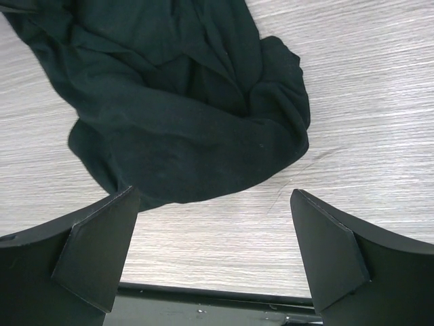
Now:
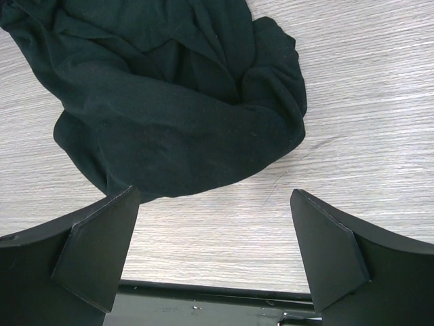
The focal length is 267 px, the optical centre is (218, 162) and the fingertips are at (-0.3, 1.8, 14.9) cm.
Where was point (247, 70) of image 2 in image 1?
[255, 85]
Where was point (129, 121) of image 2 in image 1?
[142, 130]
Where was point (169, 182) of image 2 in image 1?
[180, 189]
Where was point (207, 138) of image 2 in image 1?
[217, 148]
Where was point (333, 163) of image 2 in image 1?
[334, 173]
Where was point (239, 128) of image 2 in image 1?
[247, 140]
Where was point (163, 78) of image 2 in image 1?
[175, 91]
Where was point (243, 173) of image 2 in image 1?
[251, 181]
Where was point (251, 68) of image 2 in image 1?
[259, 83]
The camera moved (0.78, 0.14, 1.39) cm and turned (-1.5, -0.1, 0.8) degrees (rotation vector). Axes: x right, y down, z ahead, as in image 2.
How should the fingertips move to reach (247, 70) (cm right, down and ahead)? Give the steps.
Match in image 1: (255, 85)
Lens distortion: small
With the camera's turn undone = (255, 85) rotated by (1.5, 0.1, -0.8) degrees = (255, 77)
Disparity in x = 255 - 247 = 8 px, too small to triangulate
Depth by eye ≈ 22.8 cm
Right of the camera = (x - centre x) · depth / focal length = (247 - 218) · 22.8 / 267 = 2.5 cm
Down from the camera = (y - centre y) · depth / focal length = (70 - 162) · 22.8 / 267 = -7.9 cm
Offset = (right, down, depth) - fingertips = (2.5, -7.9, 22.8) - (-0.3, 1.8, 14.9) = (2.8, -9.7, 7.9) cm
Would the fingertips close on that exact spot? no
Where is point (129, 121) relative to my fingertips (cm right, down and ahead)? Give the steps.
Match in image 1: (142, 130)
Lens distortion: small
With the camera's turn undone = (142, 130) rotated by (1.5, 0.1, -0.8) degrees = (142, 124)
Disparity in x = 142 - 129 = 13 px
Pixels from centre = 142 - 218 = -76 px
Depth = (focal length · move right - pixels from centre · move ahead) / disparity = (267 · 0.78 - (-76) · 1.39) / 13 = (208.26 - (-105.64)) / 13 = 313.9 / 13 = 24.1 cm
Right of the camera = (x - centre x) · depth / focal length = (129 - 218) · 24.1 / 267 = -8.0 cm
Down from the camera = (y - centre y) · depth / focal length = (121 - 162) · 24.1 / 267 = -3.7 cm
Offset = (right, down, depth) - fingertips = (-8.0, -3.7, 24.1) - (-0.3, 1.8, 14.9) = (-7.7, -5.5, 9.2) cm
Would the fingertips close on that exact spot? no
